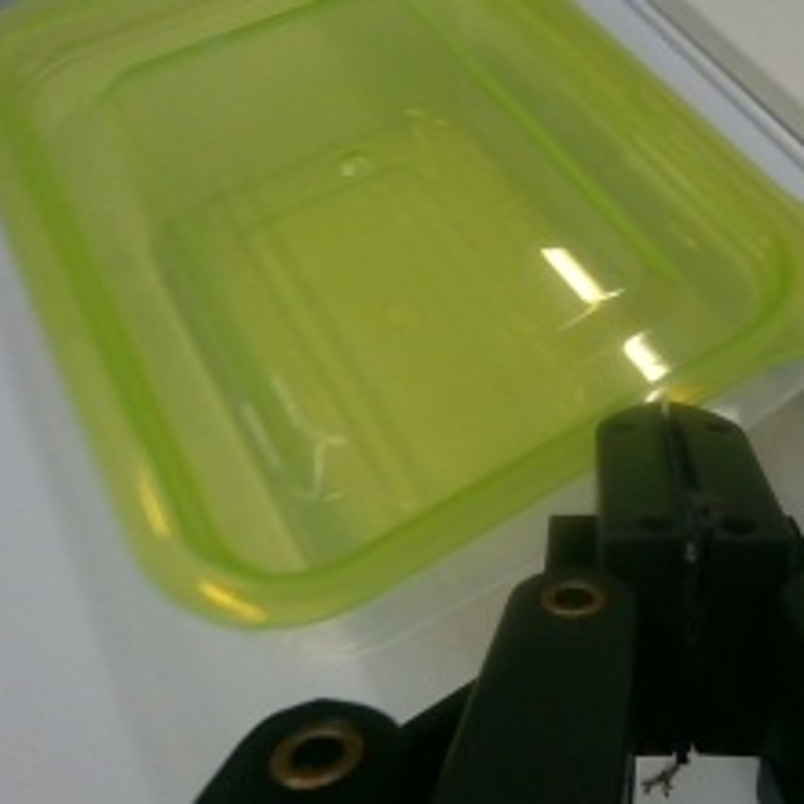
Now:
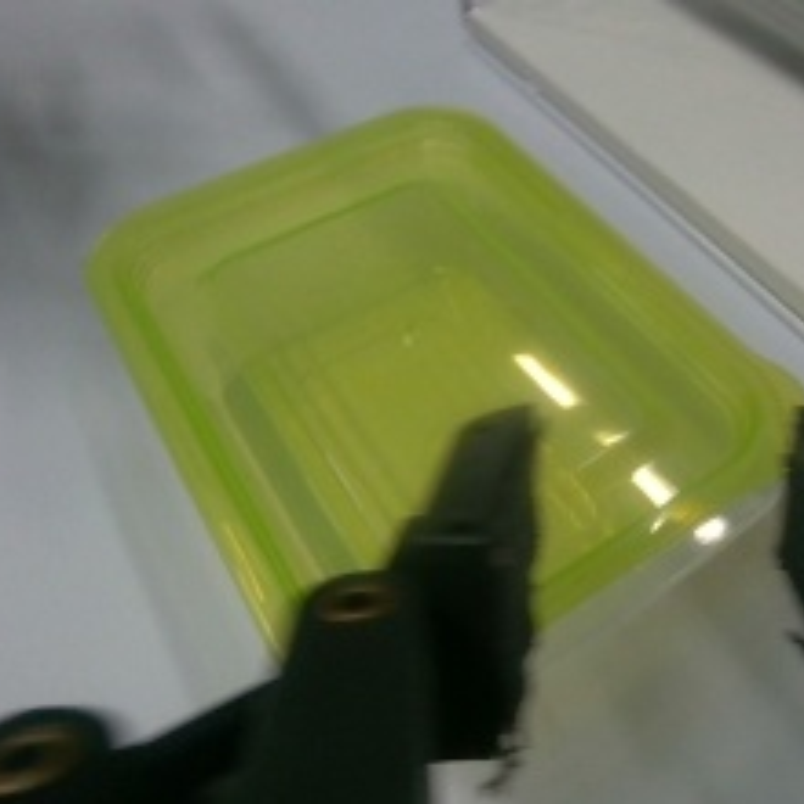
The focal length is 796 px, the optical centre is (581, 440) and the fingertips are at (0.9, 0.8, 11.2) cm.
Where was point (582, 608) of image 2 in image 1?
[543, 505]
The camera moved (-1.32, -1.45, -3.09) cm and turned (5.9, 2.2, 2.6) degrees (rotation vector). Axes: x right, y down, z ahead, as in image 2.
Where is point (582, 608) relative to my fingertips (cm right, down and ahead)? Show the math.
Match in image 1: (543, 505)
Lens distortion: small
Corrected for the turn = (543, 505) rotated by (-5.9, -2.2, -2.6) degrees = (516, 591)
Disparity in x = 516 - 582 = -66 px
Pixels from centre = 516 - 581 = -65 px
Depth = (focal length * move right - pixels from centre * move ahead) / disparity = (796 * (-1.32) - (-65) * (-3.09)) / (-66) = (-1050.72 - 200.85) / (-66) = -1251.57 / (-66) = 19.0 cm
Right of the camera = (x - centre x) * depth / focal length = (582 - 581) * 19.0 / 796 = 0.0 cm
Down from the camera = (y - centre y) * depth / focal length = (608 - 440) * 19.0 / 796 = 4.0 cm
Offset = (right, down, depth) - fingertips = (0.0, 4.0, 19.0) - (0.9, 0.8, 11.2) = (-0.9, 3.2, 7.8) cm
Is that point where the fingertips would close? no
